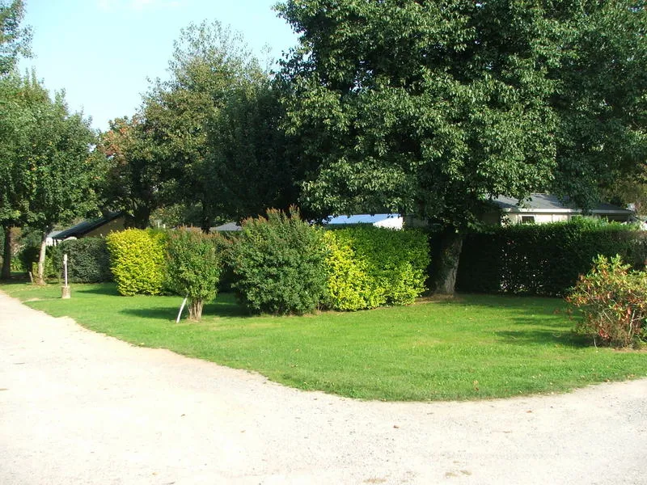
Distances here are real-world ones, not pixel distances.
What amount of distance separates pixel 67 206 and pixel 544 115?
2183cm

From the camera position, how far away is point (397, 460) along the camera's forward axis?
521cm

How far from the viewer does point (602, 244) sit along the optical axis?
17.1 meters

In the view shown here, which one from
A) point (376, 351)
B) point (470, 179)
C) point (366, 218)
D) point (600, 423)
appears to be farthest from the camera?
point (366, 218)

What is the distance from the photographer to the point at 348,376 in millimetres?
8125

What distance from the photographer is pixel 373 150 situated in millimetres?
15727

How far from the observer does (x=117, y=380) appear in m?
8.49

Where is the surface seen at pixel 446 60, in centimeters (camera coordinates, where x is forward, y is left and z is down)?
(1581, -305, -450)

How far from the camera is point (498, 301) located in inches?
694

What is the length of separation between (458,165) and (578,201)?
3.99 m

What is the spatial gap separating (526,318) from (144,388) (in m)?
8.58

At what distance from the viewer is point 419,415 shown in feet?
21.2

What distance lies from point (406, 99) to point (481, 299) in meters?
6.63

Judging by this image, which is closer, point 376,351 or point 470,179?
point 376,351

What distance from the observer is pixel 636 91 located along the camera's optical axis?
15141 millimetres

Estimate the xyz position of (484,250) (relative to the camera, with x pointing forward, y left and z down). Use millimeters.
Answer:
(20266, -5107, 269)

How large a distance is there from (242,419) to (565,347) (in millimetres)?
5591

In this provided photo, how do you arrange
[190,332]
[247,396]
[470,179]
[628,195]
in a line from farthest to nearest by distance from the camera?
[628,195], [470,179], [190,332], [247,396]

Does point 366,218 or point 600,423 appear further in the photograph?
point 366,218

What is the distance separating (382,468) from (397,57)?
12267mm

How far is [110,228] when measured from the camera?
44969 mm

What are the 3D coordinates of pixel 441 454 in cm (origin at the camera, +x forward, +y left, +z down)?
(531, -98, 176)
